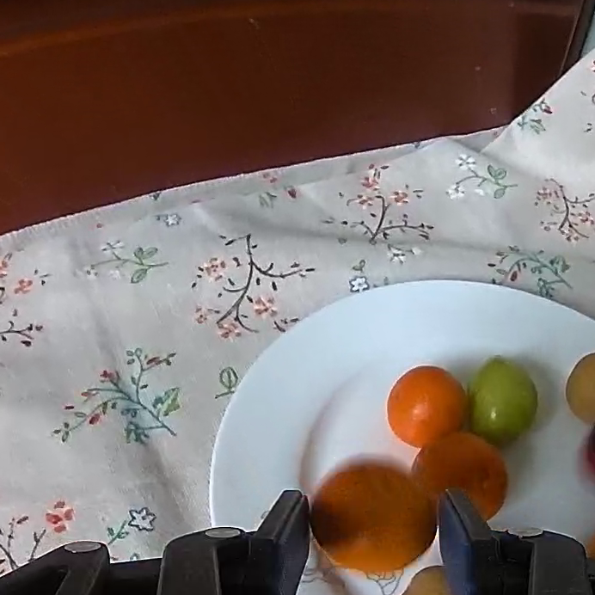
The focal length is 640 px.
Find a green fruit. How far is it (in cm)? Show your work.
Position in the image: (503, 395)
Edges: (469, 383), (533, 421)
Apparent size = √((533 - 469)² + (421 - 383)²) = 74 px
Actual size ≈ 2.9 cm
Distance from the camera = focal length · actual size / apparent size = 640 · 2.9 / 74 = 25.1 cm
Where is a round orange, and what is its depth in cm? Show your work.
Position in the image: (426, 402)
Edges: (388, 421), (462, 386)
Apparent size = √((462 - 388)² + (421 - 386)²) = 82 px
Actual size ≈ 3.0 cm
Distance from the camera = focal length · actual size / apparent size = 640 · 3.0 / 82 = 23.4 cm
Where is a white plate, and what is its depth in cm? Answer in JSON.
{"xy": [307, 407], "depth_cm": 24.1}
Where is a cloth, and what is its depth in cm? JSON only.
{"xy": [30, 391], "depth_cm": 23.2}
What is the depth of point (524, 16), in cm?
33.5
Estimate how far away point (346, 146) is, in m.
0.349
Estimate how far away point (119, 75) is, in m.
0.248
